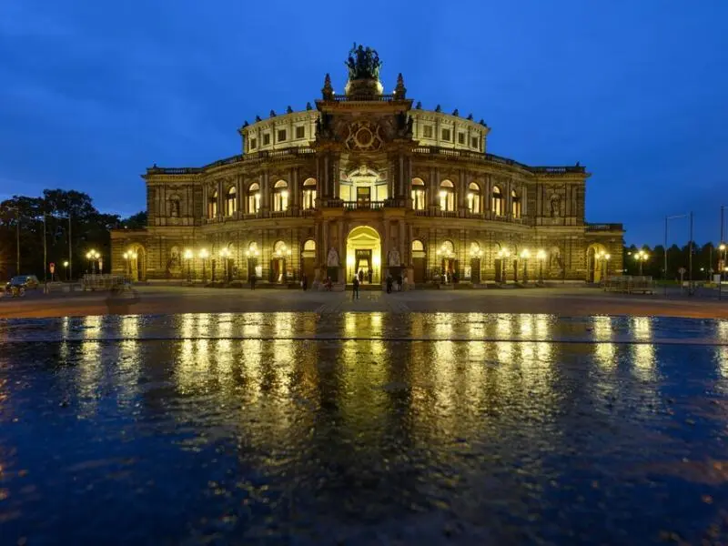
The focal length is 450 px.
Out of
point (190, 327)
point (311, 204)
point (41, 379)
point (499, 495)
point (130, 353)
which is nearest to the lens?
point (499, 495)

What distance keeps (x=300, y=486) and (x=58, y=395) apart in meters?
6.11

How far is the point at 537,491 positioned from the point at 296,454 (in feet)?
9.43

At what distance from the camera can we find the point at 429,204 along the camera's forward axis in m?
50.2

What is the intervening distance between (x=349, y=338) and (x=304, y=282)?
29.8m

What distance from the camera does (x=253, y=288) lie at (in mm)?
47750

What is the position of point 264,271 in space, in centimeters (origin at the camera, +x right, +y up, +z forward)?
(-1179, 16, 5341)

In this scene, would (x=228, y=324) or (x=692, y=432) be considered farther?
(x=228, y=324)

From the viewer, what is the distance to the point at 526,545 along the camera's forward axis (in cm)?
390

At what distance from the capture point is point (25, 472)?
523cm

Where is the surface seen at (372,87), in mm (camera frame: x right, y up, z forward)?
(1027, 22004, 53656)

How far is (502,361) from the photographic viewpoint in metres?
11.6

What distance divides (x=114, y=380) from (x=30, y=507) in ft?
17.8

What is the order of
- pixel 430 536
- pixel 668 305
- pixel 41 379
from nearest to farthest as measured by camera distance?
pixel 430 536, pixel 41 379, pixel 668 305

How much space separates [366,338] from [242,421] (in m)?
8.56

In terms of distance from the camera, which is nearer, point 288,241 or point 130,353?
point 130,353

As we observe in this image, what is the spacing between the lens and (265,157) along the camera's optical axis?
172 ft

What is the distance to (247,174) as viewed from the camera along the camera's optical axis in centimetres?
5462

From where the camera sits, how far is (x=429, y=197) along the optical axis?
165 ft

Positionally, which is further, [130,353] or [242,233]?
[242,233]

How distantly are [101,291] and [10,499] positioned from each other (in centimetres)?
4553

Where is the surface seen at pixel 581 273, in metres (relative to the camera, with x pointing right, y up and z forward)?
(28.57, -0.06, 59.44)

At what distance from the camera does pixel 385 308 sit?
2634cm
